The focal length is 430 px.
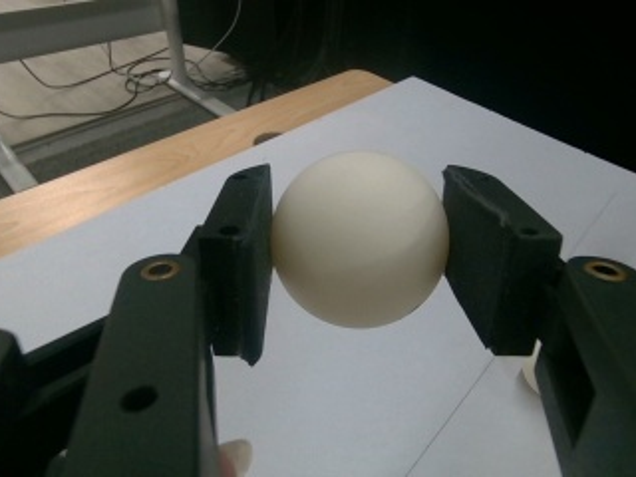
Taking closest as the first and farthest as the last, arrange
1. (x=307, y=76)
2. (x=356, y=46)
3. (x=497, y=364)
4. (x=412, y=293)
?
1. (x=412, y=293)
2. (x=497, y=364)
3. (x=356, y=46)
4. (x=307, y=76)

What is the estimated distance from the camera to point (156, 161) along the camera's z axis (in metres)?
0.465

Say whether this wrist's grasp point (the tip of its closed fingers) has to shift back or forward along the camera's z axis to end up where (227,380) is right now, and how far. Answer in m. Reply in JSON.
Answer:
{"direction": "forward", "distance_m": 0.153}

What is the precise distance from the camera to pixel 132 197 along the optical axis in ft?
1.372

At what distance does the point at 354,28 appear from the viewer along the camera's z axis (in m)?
1.544

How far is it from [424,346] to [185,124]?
178.9cm

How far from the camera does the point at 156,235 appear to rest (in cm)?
34.8

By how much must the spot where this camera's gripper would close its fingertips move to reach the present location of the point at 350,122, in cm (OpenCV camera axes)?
(3.2, -13.4, 40.7)

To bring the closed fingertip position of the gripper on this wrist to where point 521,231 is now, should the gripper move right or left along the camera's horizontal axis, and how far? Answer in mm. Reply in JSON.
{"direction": "right", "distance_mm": 30}

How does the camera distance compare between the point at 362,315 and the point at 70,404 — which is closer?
the point at 70,404

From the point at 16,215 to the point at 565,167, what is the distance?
55.5cm

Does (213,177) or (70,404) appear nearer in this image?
(70,404)

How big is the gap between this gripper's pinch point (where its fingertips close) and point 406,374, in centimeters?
19.5

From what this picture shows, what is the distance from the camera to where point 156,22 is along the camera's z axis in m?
1.839

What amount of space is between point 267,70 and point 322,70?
504 mm

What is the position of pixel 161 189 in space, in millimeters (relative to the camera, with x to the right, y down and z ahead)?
(-140, -44, 393)

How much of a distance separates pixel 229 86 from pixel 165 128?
0.474 m

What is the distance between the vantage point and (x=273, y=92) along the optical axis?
209.4 cm

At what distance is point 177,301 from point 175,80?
219.4 centimetres

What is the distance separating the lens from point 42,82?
2.013m

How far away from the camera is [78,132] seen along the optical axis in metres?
1.749

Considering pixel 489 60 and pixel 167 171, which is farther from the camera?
pixel 489 60

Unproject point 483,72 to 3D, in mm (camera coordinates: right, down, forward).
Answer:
(493, -492, 1260)

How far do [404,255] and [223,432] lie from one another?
18.9cm

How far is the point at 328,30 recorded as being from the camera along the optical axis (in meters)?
1.533

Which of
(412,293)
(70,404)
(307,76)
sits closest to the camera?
(70,404)

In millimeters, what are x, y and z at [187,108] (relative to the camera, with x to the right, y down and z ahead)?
(-586, -589, 1963)
